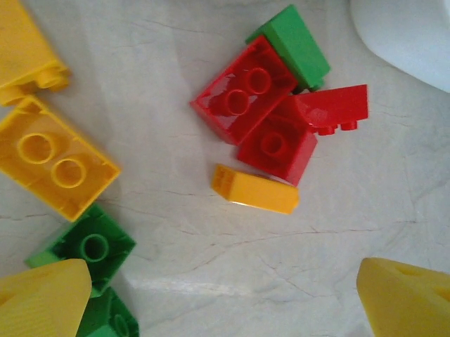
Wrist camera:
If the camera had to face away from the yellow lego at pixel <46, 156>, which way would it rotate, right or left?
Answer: right
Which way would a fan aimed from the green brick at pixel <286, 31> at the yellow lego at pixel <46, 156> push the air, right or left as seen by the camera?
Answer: left
